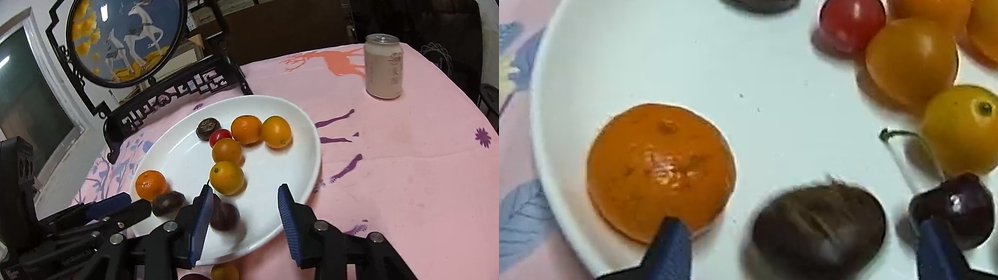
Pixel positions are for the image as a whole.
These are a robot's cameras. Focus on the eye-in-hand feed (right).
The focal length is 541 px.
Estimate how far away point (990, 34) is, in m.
0.246
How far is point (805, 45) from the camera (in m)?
0.244
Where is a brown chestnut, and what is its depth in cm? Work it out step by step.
Pixel: (819, 235)
Edge pixels: (776, 196), (865, 267)
Apparent size = sqrt((865 - 776)**2 + (267 - 196)**2) = 114 px
True size ~ 3.5 cm
Depth = focal length * true size / apparent size = 541 * 3.5 / 114 = 16.6 cm
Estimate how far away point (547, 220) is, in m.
0.168
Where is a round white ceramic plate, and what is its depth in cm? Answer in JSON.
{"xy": [661, 24], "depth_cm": 23.0}
